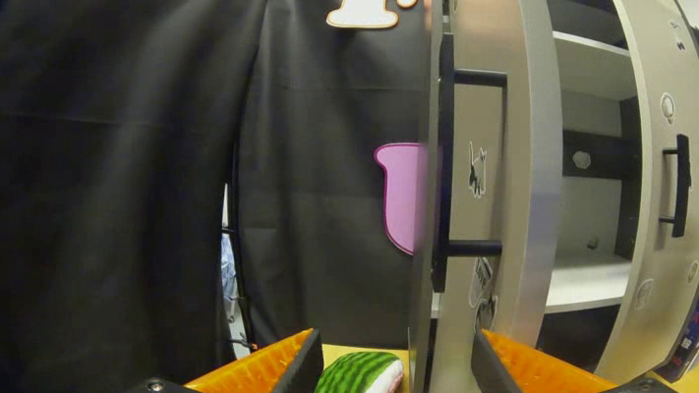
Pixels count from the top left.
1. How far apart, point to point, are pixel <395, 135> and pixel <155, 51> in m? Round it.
Just about 0.54 meters.
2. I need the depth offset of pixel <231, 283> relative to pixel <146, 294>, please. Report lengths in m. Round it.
Something like 0.28 meters.
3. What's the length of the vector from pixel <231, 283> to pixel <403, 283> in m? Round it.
It comes to 0.43 meters.
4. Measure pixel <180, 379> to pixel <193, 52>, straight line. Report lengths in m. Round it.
~0.71 meters
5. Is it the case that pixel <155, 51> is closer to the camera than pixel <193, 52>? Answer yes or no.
yes
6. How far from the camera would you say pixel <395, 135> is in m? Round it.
Roughly 0.69 meters.
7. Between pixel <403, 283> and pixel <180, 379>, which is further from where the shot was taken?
Pixel <403, 283> is deeper.
